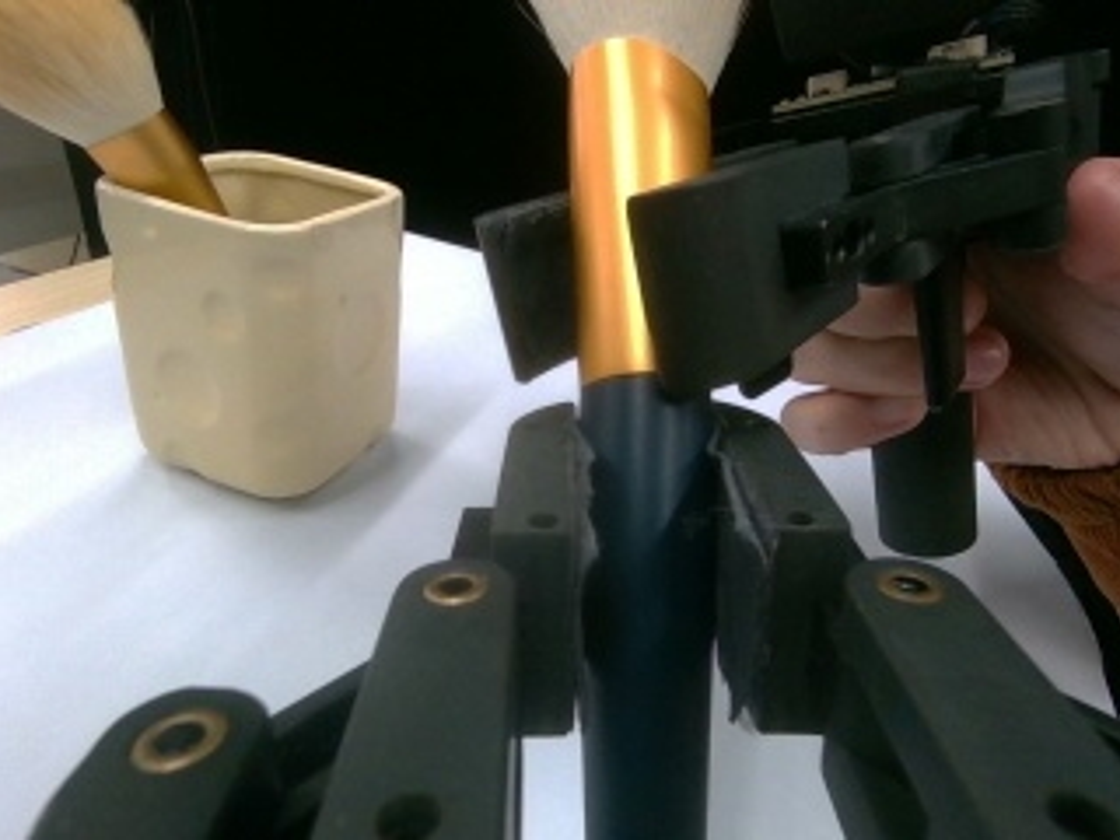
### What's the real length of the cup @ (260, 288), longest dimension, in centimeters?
13.5

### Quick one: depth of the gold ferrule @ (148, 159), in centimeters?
24.0

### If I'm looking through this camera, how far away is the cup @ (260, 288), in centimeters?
24.0

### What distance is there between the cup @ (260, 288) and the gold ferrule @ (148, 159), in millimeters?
55

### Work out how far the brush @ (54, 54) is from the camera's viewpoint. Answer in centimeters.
20.9

